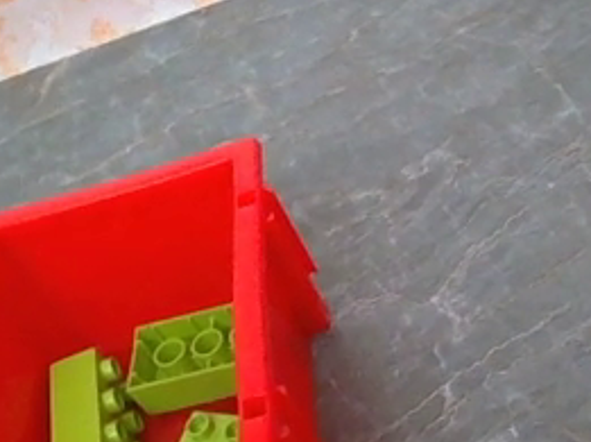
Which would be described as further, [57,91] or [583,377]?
[57,91]

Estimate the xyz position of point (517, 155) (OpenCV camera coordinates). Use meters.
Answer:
(0.101, -0.030, 0.397)

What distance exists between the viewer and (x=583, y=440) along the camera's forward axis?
291mm

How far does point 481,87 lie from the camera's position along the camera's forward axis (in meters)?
0.440

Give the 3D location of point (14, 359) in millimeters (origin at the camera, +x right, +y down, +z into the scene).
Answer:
(-104, 52, 350)

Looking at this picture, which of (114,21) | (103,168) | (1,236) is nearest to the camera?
(1,236)

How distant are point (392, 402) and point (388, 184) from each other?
12.0 cm

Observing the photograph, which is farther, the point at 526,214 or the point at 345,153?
the point at 345,153

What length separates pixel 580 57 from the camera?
1.403 ft

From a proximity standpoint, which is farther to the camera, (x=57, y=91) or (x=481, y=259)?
(x=57, y=91)

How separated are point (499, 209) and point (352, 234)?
68mm

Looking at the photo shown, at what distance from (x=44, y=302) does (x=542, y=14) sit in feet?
0.930

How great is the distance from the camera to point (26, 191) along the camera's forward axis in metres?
0.520

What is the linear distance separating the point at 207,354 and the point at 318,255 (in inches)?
3.01

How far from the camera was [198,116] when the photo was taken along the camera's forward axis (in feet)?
1.673

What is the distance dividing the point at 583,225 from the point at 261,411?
169 mm

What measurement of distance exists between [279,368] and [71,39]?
15.53 inches

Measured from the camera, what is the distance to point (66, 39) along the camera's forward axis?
2.048 feet

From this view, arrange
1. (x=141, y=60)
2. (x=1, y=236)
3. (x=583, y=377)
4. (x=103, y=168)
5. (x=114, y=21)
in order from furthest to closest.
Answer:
(x=114, y=21) > (x=141, y=60) > (x=103, y=168) > (x=1, y=236) > (x=583, y=377)

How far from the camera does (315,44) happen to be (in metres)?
0.517

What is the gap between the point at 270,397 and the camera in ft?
0.840

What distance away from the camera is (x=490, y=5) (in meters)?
0.484

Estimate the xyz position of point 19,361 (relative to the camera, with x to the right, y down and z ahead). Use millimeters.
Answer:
(-103, 54, 352)
